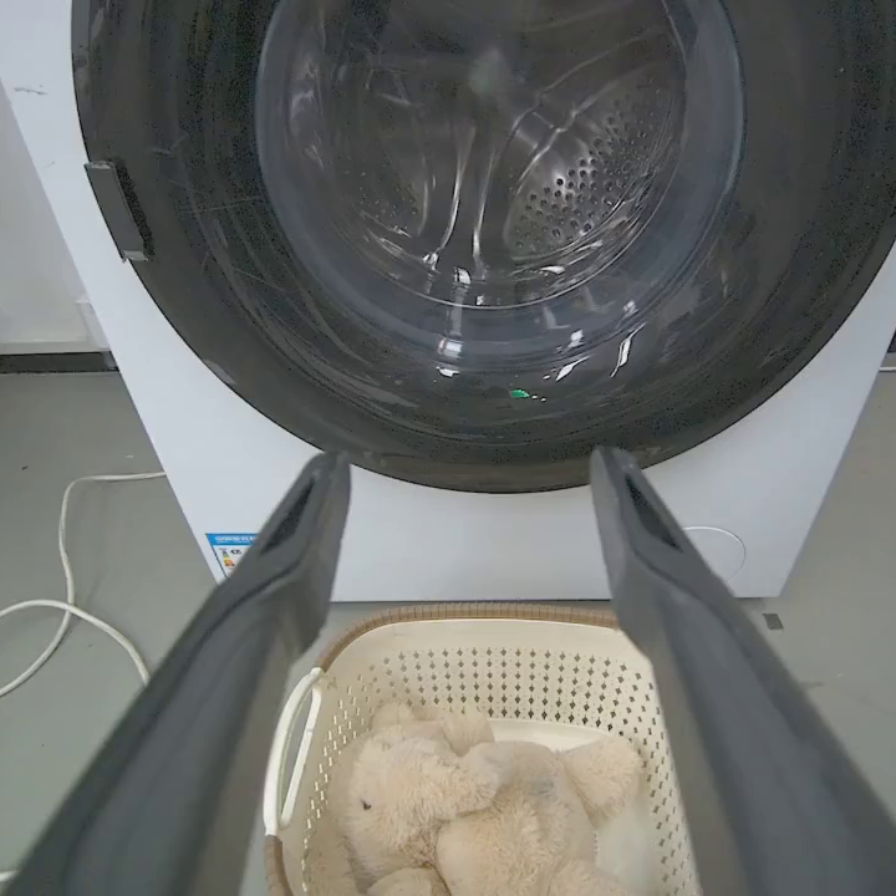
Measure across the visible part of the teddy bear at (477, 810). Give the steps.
Real size ≈ 19.1 cm
Edges: (335, 794), (595, 825)
Size in the image = √((595 − 335)² + (825 − 794)²) = 262 px
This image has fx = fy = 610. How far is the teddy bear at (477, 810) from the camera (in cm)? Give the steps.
Depth = focal length × real size ÷ size in the image = 610 × 19.1 ÷ 262 = 44.5 cm
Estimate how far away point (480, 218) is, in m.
0.46
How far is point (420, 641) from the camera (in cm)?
52.0
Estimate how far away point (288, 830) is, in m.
0.39
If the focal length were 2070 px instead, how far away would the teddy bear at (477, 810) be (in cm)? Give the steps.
Depth = focal length × real size ÷ size in the image = 2070 × 19.1 ÷ 262 = 150.9 cm
